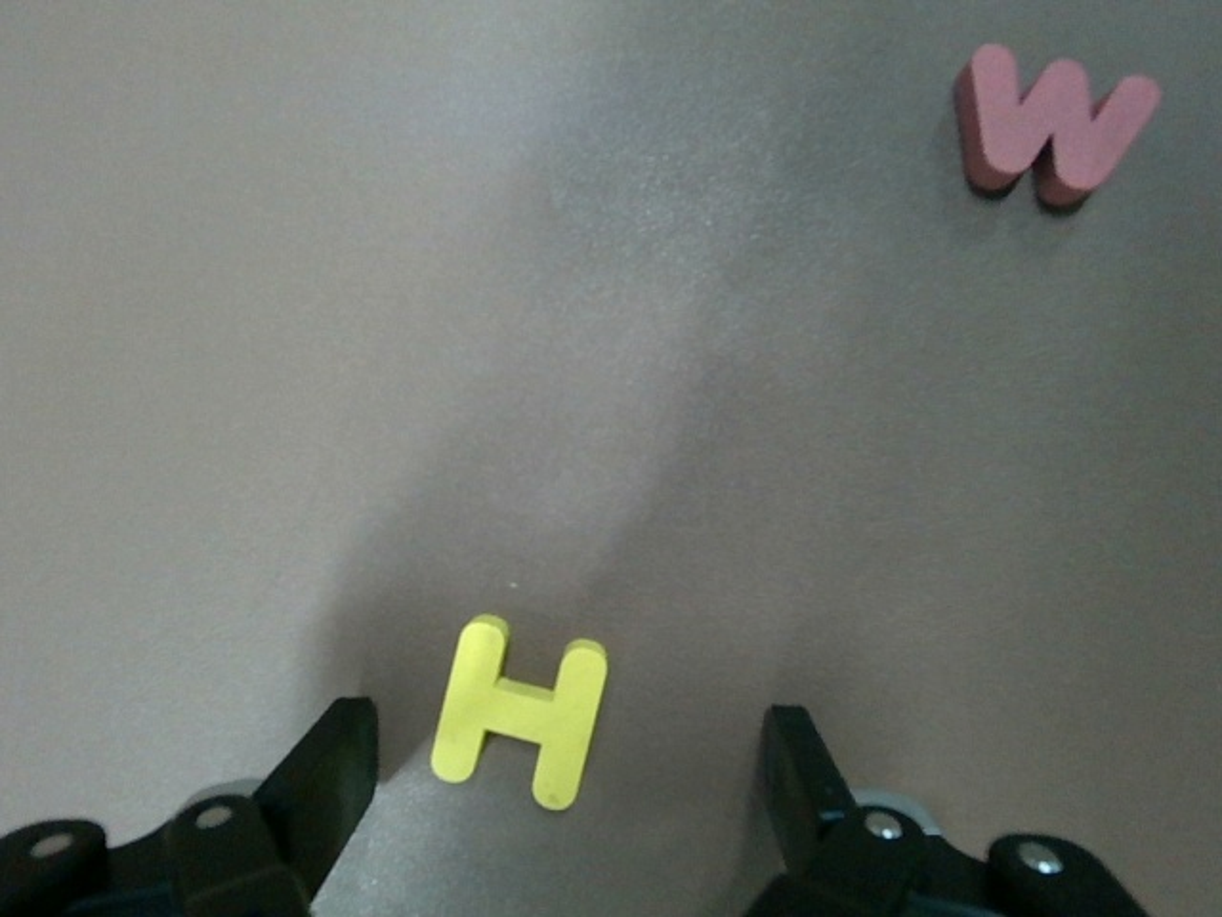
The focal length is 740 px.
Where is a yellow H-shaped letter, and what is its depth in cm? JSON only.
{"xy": [485, 702], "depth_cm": 14.3}
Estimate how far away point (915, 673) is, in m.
0.147
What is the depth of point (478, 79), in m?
0.152
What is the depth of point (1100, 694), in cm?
14.5
